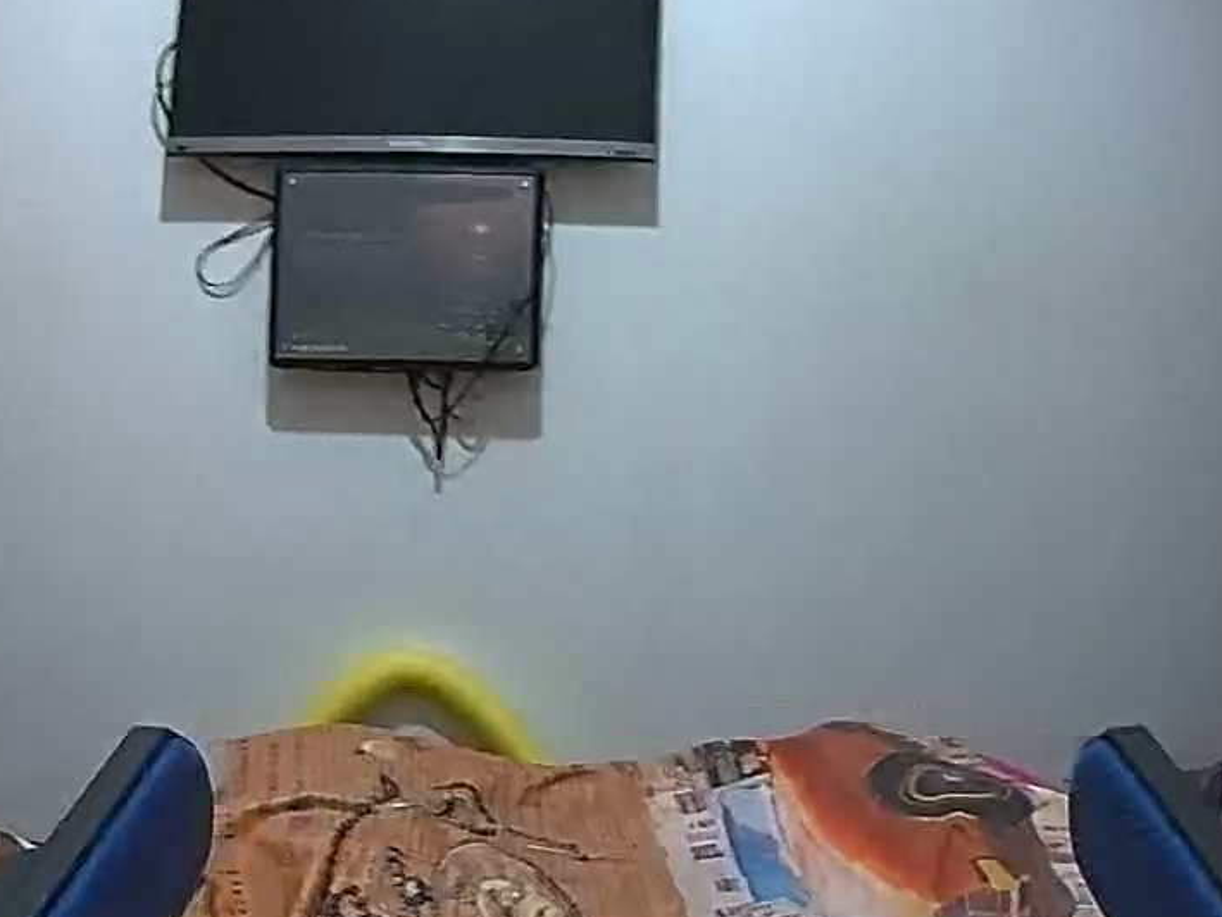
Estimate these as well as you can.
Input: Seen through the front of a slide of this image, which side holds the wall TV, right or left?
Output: left
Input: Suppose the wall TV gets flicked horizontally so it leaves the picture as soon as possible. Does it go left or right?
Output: left
